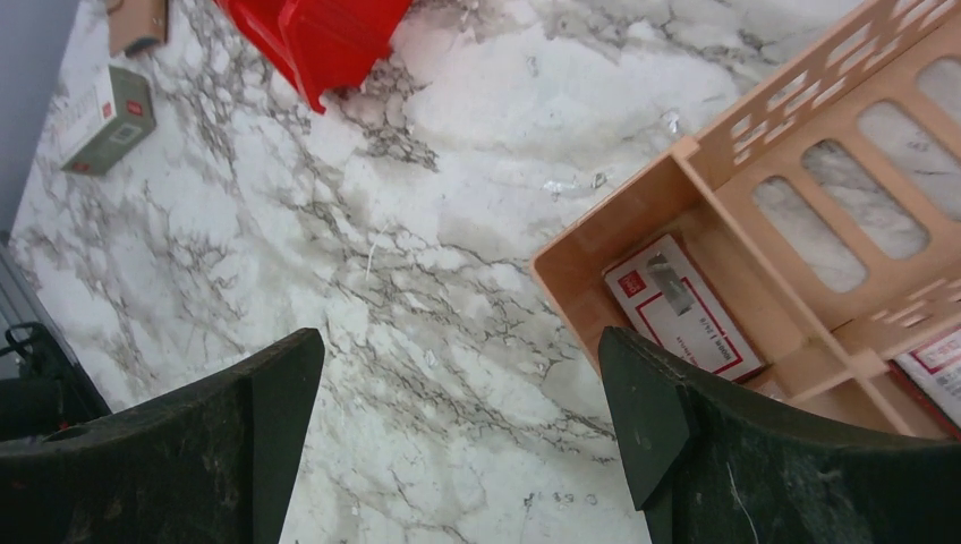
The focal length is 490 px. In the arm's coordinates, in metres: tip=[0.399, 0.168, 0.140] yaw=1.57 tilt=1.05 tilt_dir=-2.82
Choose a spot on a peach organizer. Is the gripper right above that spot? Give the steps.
Peach organizer: pixel (825, 333)
Spot straight below the gripper: (583, 327)
Offset right in the image ≈ 0.097 m
Offset up in the image ≈ 0.000 m
Image right, in the arm's axes = (cos(yaw), sin(yaw)) = (cos(1.57), sin(1.57)) = (0.001, 1.000)
Image up, in the arm's axes = (-sin(yaw), cos(yaw)) = (-1.000, 0.001)
Move = offset right × image right + offset up × image up = 0.097 × (0.001, 1.000) + 0.000 × (-1.000, 0.001) = (0.000, 0.097) m
Goal = tip + move = (0.399, 0.168) + (0.000, 0.097) = (0.399, 0.265) m
Length of the move = √(0.000² + 0.097²) = 0.097 m
Lined up (within 0.02 m)? 0.097 ≥ 0.02, so no
